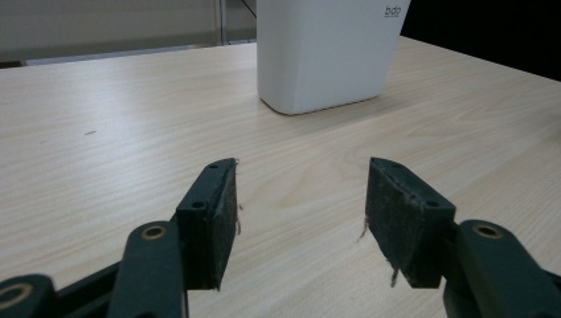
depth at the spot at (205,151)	232 millimetres
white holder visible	yep
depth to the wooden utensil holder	not in frame
